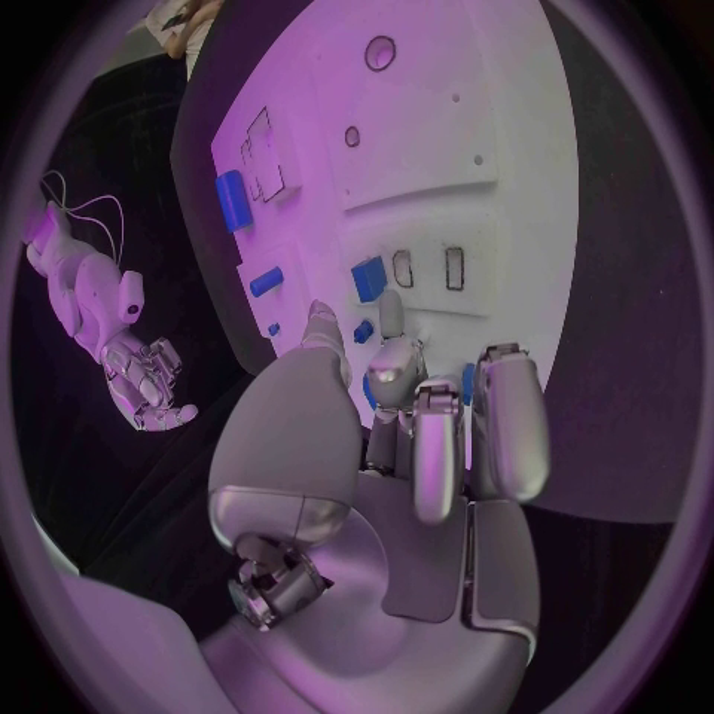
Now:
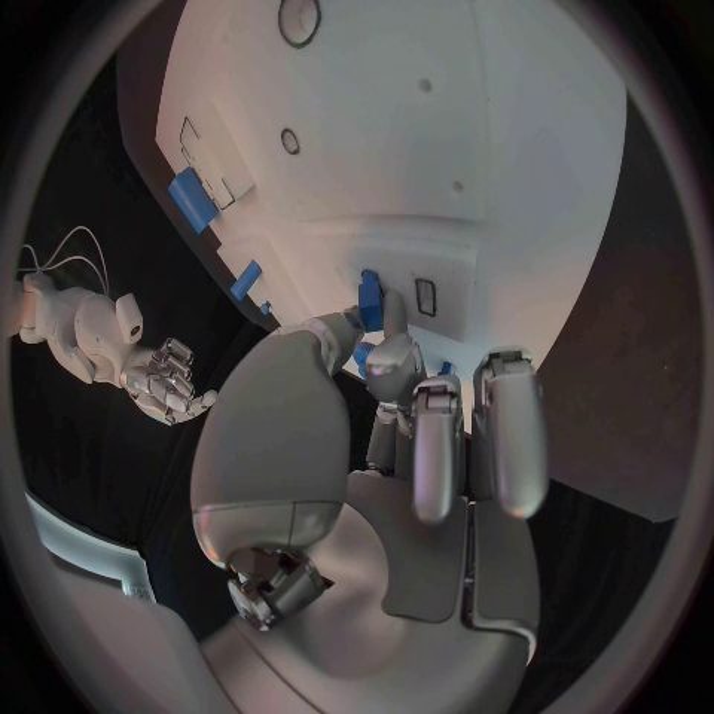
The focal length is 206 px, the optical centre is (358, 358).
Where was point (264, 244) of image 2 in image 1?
[293, 249]
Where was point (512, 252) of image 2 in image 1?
[520, 211]
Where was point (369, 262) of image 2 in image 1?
[403, 240]
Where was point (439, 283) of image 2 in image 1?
[467, 249]
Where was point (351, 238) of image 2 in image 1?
[388, 223]
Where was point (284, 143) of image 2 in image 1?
[346, 138]
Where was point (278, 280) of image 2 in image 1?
[298, 290]
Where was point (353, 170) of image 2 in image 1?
[401, 156]
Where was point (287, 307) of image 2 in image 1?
[299, 328]
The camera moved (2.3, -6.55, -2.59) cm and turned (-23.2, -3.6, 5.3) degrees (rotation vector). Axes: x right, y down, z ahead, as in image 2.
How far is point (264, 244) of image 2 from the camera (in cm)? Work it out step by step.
In image 1: (293, 249)
Lens distortion: too large to triangulate
Estimated depth ~ 17.3 cm
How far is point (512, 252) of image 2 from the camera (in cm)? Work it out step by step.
In image 1: (520, 211)
Lens distortion: too large to triangulate
Estimated depth ~ 6.9 cm
